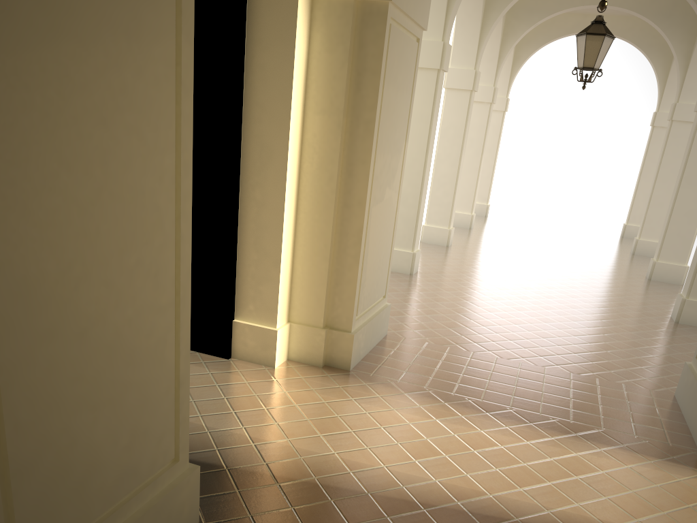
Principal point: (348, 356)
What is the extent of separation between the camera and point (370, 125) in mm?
5733

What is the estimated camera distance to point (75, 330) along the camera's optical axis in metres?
2.52

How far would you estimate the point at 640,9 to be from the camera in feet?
49.9

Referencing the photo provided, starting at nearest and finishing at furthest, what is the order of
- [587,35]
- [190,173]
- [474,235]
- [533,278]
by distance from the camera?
1. [190,173]
2. [587,35]
3. [533,278]
4. [474,235]

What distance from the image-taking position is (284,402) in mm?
5662

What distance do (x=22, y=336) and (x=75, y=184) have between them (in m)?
0.63

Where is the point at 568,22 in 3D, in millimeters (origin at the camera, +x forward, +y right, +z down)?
(19060, 7019, -10691)

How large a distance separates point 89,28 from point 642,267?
15302 mm

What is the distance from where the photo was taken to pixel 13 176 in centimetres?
208

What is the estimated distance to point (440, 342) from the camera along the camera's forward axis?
7.82 meters

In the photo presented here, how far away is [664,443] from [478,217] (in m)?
16.6

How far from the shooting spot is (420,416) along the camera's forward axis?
5.69 metres

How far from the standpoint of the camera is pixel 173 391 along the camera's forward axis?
3345 millimetres

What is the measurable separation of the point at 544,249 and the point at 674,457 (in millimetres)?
11455

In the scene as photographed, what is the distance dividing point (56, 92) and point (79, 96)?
4.4 inches

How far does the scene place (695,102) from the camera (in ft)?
50.6

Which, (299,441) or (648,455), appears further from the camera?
(648,455)

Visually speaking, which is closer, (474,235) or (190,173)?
(190,173)

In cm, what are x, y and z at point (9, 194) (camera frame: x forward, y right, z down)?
(208, -118, -56)

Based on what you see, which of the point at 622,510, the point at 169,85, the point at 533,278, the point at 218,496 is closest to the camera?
the point at 169,85

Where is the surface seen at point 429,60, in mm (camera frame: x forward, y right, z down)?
(10118, 1381, -5029)

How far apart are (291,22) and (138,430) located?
4.04m
